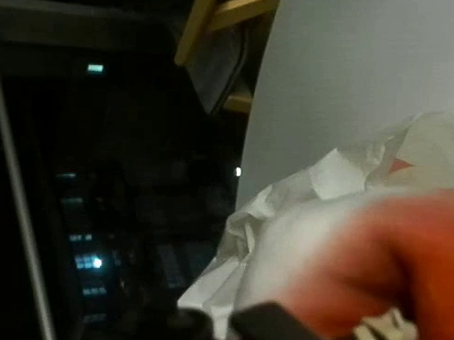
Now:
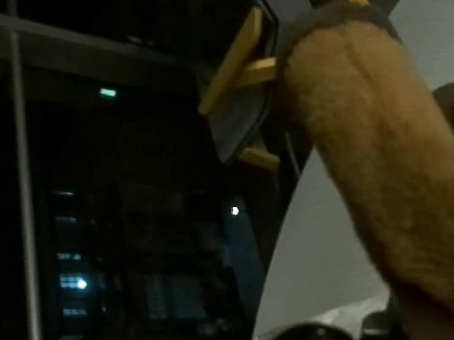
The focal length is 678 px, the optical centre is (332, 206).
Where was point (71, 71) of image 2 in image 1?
[46, 42]
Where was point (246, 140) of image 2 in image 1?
[228, 88]
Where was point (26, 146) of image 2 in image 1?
[15, 126]
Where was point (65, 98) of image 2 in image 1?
[46, 73]
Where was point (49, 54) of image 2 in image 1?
[24, 31]
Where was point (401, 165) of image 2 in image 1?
moved
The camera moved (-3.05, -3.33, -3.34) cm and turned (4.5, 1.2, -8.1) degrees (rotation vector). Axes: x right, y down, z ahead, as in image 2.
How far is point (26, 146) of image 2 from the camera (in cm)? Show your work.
In image 1: (15, 126)
Lens distortion: small
Without the rotation = (15, 126) rotated by (-4.5, -1.2, 8.1) degrees = (11, 134)
Disparity in x = 11 - 26 = -15 px
Pixels from centre = 11 - 332 = -321 px
Depth = (focal length · move right - pixels from centre · move ahead) / disparity = (678 · (-3.05) - (-321) · (-3.34)) / (-15) = (-2067.9 - 1072.14) / (-15) = -3140.04 / (-15) = 209.3 cm
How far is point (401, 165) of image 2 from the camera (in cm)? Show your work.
In image 1: it moved, so can't triangulate
Estimated depth ≈ 10.9 cm
